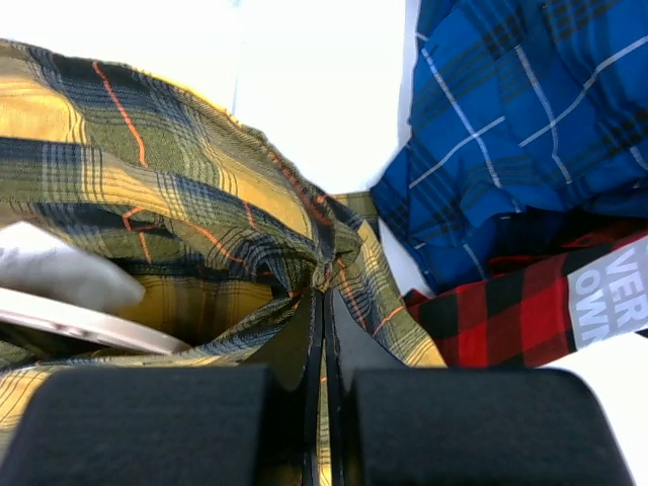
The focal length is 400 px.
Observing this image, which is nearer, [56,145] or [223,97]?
[56,145]

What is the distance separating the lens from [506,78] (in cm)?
33.4

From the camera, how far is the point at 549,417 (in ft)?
0.104

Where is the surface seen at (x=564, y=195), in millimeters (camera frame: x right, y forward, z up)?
(189, 314, 41)

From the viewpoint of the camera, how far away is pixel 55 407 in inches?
1.28

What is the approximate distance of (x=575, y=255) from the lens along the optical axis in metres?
0.258

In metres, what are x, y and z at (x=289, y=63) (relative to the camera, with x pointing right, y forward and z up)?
(-0.044, 0.450, 0.210)

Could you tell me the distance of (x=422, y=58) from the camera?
1.209ft

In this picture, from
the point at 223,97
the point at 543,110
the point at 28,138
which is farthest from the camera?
the point at 223,97

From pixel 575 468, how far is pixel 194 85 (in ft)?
1.591

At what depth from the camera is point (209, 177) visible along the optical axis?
0.547ft

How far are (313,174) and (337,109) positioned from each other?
81 millimetres

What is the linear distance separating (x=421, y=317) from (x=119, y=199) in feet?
0.908

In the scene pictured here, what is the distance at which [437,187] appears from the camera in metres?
0.393

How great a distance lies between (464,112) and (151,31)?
36.1cm

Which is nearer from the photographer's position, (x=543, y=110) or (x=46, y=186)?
(x=46, y=186)

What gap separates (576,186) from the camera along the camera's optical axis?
0.977 feet

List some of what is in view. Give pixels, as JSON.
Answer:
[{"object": "yellow shirt", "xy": [203, 203]}]
